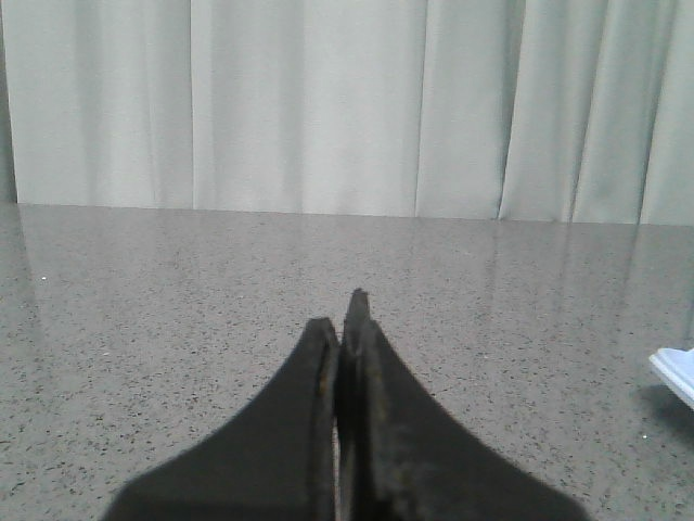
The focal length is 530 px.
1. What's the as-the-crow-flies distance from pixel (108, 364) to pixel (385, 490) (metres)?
Roughly 0.326 m in a straight line.
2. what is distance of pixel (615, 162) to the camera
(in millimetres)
It's about 727 mm away.
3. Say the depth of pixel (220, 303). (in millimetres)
It's about 442 mm away.
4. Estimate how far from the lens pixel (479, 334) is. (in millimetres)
I'd say 397 mm.
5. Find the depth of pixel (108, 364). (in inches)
Looks like 13.5 in.
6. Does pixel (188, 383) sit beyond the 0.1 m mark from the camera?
Yes.
